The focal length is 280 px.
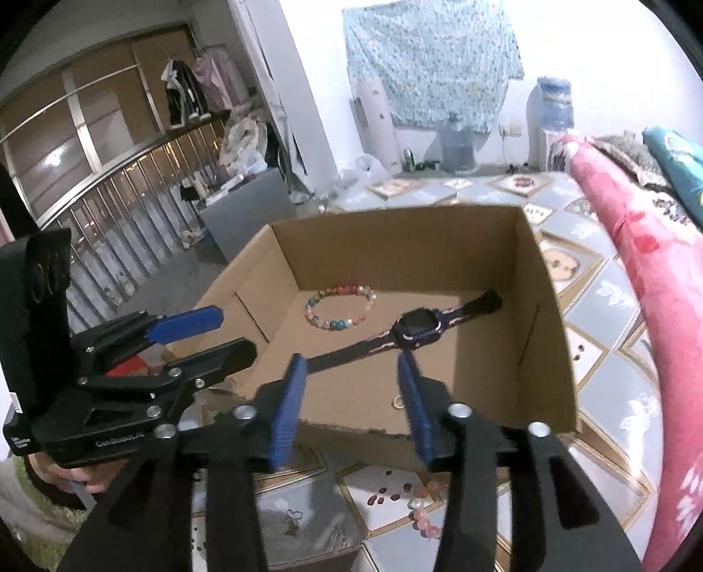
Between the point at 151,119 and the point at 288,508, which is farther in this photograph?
the point at 151,119

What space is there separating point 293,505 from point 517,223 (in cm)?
33.1

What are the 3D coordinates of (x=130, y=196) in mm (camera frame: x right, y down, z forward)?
(-1917, -795, 1721)

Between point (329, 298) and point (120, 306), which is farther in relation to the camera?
point (120, 306)

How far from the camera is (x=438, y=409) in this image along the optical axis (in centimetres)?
7.8

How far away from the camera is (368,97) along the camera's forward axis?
1716 mm

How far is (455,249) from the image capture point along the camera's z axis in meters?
0.278

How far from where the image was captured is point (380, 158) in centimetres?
202.0

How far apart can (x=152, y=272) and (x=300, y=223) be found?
242.4 cm

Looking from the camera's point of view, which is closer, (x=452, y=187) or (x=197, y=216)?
(x=452, y=187)

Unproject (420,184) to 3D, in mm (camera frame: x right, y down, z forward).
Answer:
(161, -235, 593)

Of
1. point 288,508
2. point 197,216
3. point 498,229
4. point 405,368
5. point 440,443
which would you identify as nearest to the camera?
point 440,443

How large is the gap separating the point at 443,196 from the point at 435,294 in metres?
0.292

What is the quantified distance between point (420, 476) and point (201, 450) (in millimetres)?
185

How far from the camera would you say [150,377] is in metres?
0.099

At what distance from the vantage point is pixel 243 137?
5.778 ft

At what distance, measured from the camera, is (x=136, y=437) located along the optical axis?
69 millimetres

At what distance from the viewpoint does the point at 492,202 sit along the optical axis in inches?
18.08

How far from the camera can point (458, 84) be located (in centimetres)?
150.8

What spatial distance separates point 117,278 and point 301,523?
249.9 cm

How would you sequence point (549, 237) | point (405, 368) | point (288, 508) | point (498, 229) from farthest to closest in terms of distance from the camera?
point (549, 237) > point (498, 229) > point (288, 508) > point (405, 368)

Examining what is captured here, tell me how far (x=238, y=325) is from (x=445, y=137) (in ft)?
6.877

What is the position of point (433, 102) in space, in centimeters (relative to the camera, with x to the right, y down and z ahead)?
(63.0, -139.7, 169.5)
